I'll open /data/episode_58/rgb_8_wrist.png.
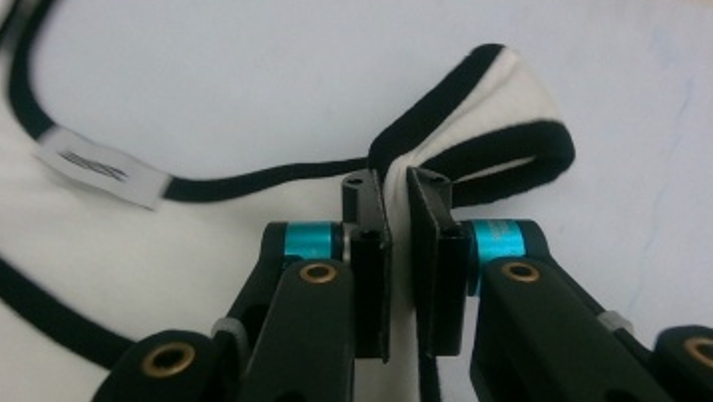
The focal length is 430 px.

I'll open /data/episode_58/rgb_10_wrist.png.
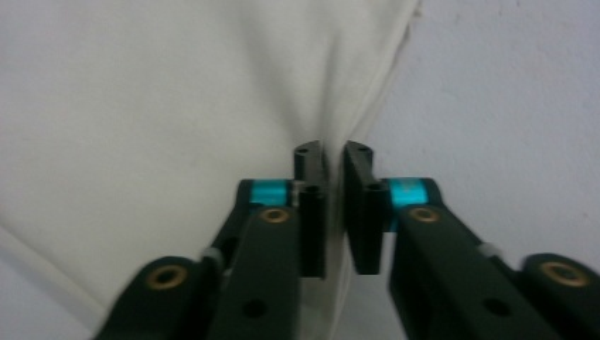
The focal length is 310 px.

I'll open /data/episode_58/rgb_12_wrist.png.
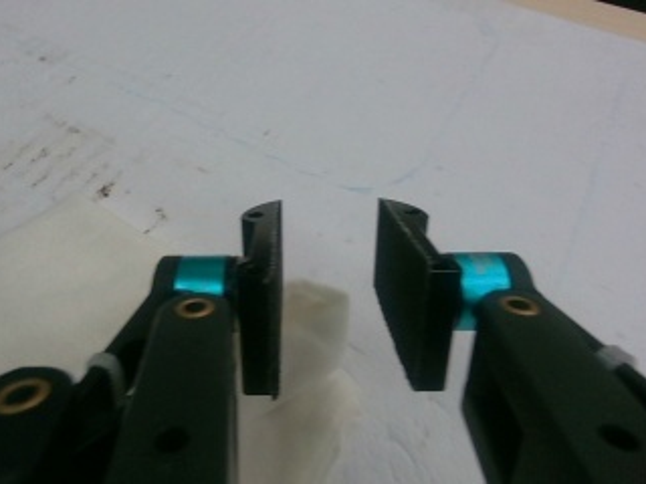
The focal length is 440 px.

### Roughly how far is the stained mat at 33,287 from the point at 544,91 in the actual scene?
A string stretched from the stained mat at 33,287 to the point at 544,91 would measure 27.1 centimetres.

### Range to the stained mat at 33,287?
The stained mat at 33,287 has a depth from the camera of 16.5 centimetres.

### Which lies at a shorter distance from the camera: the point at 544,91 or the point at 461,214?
Out of the point at 544,91 and the point at 461,214, closest to the camera is the point at 461,214.

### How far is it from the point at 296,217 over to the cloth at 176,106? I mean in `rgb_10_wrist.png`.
The straight-line distance between the point at 296,217 and the cloth at 176,106 is 9.7 centimetres.

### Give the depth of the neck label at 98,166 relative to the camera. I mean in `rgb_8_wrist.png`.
The distance from the camera to the neck label at 98,166 is 14.9 centimetres.

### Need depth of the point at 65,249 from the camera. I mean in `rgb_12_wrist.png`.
The depth at the point at 65,249 is 17.6 centimetres.

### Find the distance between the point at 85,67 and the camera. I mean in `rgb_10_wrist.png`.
Seen from the camera, the point at 85,67 lies at a depth of 15.4 centimetres.

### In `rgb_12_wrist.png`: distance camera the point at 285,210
The point at 285,210 sits 19.5 centimetres from the camera.

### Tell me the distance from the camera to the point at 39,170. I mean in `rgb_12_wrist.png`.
From the look of it, the point at 39,170 is 20.1 centimetres from the camera.

